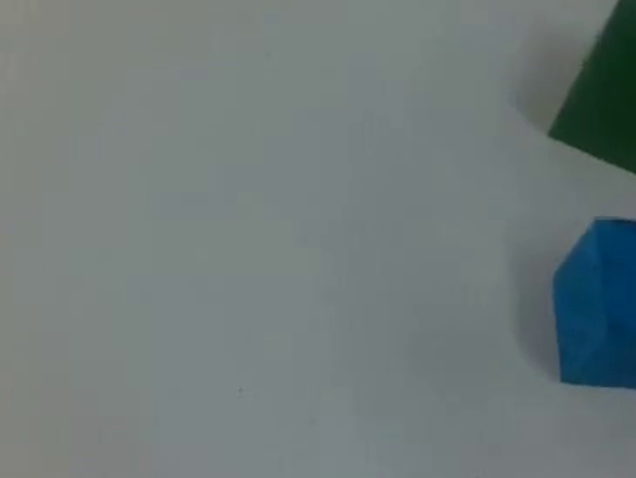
Roughly how far is pixel (32, 82) from pixel (373, 88) in the actual scene? (in mm) A rough figure will do. Leave out the unit. -> 150
Give me the range from the camera to pixel (506, 79). (in mm) A rough figure will do. Leave out the unit. -> 501
So how far away from us is pixel (319, 88) in this picture? (in mm) A rough figure will do. Leave out the unit. -> 487
Guess how far pixel (307, 60) is from the lens. (in mm) A rough figure will do. Leave out the unit. -> 494
